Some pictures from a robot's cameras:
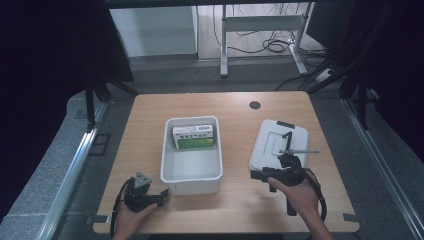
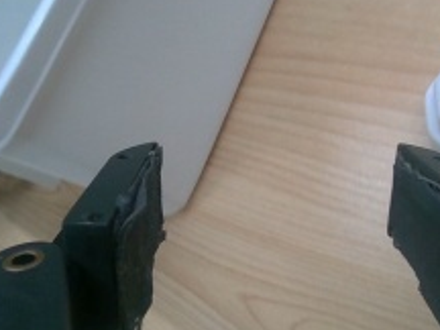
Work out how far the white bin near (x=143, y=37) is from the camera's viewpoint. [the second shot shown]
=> 197 mm.
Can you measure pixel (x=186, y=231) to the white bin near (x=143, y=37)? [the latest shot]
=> 110 mm.
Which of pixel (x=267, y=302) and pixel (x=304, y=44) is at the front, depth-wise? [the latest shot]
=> Pixel (x=267, y=302).
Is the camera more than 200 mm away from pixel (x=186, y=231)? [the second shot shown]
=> Yes.
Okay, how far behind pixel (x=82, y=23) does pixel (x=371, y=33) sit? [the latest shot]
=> 59 mm.
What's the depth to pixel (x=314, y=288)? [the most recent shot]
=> 199 mm.
